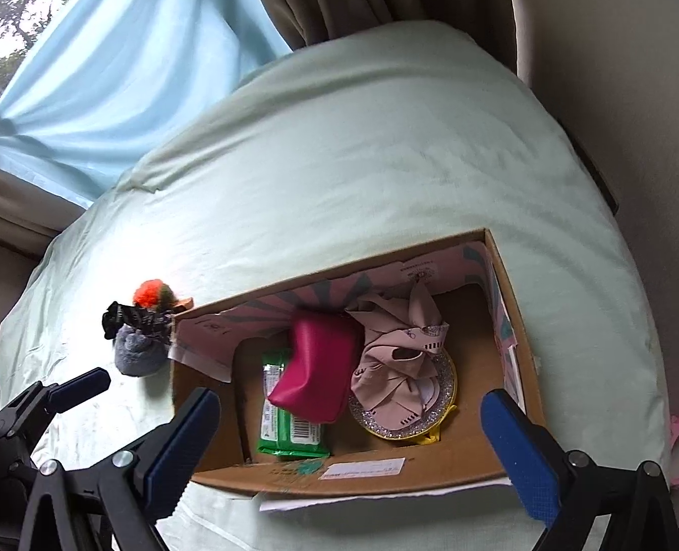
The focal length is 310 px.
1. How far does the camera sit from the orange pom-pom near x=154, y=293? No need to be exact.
approximately 41cm
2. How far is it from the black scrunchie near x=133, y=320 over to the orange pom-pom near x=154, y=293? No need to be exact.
approximately 7cm
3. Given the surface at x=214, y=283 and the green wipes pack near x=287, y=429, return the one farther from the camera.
the surface at x=214, y=283
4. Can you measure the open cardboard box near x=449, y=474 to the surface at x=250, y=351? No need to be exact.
approximately 26cm
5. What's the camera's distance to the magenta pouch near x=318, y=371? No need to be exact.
approximately 26cm
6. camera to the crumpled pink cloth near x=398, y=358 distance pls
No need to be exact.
approximately 24cm
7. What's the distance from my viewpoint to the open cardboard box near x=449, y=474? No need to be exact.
approximately 16cm
